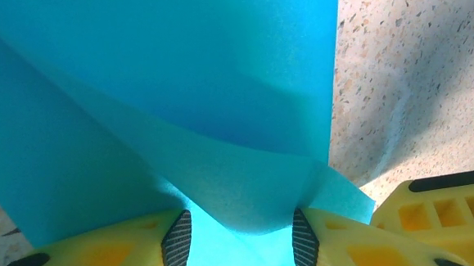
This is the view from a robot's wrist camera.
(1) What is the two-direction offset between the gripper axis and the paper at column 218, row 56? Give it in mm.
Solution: left 5 and up 48
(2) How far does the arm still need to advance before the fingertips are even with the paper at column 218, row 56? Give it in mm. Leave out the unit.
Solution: 6
